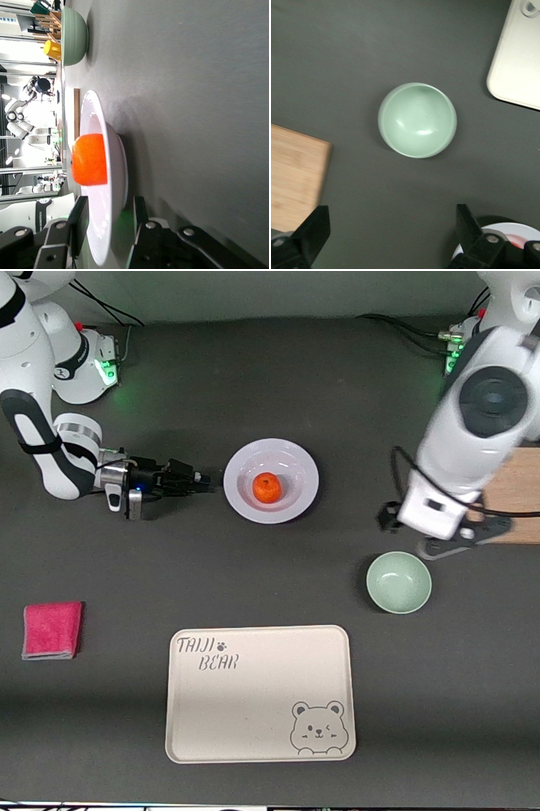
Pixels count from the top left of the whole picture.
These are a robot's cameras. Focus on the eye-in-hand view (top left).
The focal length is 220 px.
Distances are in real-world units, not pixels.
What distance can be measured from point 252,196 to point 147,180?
0.11m

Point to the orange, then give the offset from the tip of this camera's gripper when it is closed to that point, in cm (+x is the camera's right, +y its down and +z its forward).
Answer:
(90, 160), offset (-2.7, -3.1, 7.6)

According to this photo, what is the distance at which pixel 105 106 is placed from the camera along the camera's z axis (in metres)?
0.34

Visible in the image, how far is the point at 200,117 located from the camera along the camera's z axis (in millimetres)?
129

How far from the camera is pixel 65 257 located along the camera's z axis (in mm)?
88

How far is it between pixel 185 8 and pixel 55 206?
77.9cm

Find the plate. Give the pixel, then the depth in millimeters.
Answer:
[98, 112], 225 millimeters

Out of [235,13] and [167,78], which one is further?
[167,78]

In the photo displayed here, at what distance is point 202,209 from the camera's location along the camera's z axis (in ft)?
0.42

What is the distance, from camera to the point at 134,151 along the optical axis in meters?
0.23

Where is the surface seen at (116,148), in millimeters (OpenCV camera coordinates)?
(-19, 15, 228)

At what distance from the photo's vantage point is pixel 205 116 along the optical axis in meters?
0.12

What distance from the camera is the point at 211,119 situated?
0.12 meters

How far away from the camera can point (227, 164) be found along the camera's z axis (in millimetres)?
111

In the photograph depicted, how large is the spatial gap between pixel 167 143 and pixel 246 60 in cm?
8.1

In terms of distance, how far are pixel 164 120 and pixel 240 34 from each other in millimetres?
79

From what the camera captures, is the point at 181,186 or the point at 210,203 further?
the point at 181,186

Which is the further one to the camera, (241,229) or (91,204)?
(91,204)

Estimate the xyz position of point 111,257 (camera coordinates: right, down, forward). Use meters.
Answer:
(-0.035, 0.184, 0.321)
